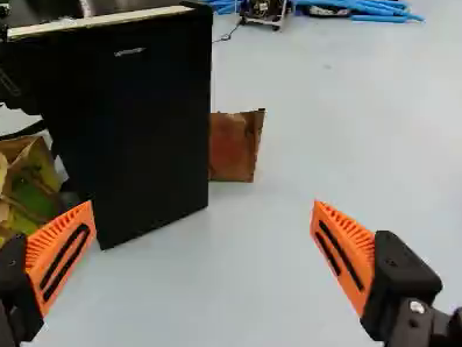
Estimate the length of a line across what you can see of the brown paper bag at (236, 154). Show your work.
Physical span: about 31.9 cm
Opposite edges: (235, 181), (238, 113)
Span in the image = sqrt((238 - 235)^2 + (181 - 113)^2) = 68 px
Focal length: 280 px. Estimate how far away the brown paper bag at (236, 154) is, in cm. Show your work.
Distance from the camera = focal length * physical span / span in the image = 280 * 31.9 / 68 = 131.4 cm
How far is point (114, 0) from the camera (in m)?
0.754
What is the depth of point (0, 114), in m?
1.763
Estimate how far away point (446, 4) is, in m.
3.773
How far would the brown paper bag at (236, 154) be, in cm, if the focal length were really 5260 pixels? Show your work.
Distance from the camera = focal length * physical span / span in the image = 5260 * 31.9 / 68 = 2467.6 cm
